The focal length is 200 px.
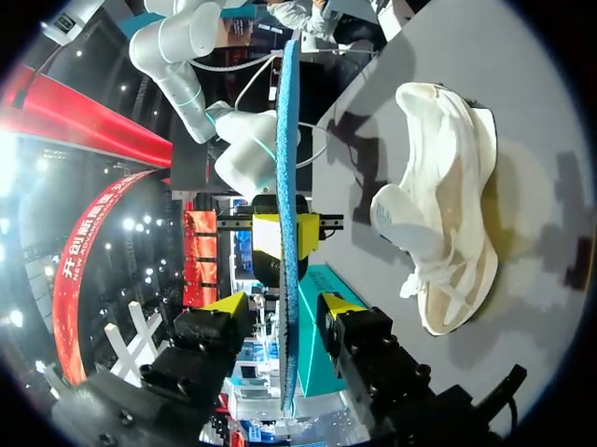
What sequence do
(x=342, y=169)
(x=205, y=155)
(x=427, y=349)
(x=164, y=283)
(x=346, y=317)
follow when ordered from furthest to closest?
(x=164, y=283) > (x=205, y=155) > (x=342, y=169) > (x=427, y=349) > (x=346, y=317)

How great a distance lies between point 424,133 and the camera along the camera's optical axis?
158 mm

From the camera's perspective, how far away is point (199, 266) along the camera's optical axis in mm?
6142

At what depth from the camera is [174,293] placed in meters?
5.80

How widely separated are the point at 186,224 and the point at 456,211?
6.91 metres

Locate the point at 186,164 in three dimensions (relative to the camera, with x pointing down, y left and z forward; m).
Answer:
(-0.701, 1.261, 2.051)

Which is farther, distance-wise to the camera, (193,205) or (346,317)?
(193,205)

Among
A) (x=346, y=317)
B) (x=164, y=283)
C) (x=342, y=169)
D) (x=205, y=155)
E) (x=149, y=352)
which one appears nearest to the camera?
(x=346, y=317)

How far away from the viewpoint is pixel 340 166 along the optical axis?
1.968 feet

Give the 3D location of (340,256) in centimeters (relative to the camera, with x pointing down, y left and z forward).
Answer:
(10.5, -15.4, 60.0)

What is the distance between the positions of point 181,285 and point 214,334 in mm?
7468

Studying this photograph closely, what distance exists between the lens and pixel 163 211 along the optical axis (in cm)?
548.5

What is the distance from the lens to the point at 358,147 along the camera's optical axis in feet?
1.56

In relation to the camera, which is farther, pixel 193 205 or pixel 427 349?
pixel 193 205

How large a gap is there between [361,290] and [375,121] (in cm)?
41.0

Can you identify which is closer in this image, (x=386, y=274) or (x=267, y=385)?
(x=386, y=274)

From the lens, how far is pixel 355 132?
1.586ft

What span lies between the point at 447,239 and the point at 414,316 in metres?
0.21

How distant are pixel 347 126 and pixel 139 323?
5564 mm

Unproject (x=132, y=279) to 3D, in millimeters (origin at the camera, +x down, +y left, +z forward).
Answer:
(1557, 4328, 3930)

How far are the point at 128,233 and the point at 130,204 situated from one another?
75.1cm

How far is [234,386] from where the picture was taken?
405.9 cm

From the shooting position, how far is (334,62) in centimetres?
208.3
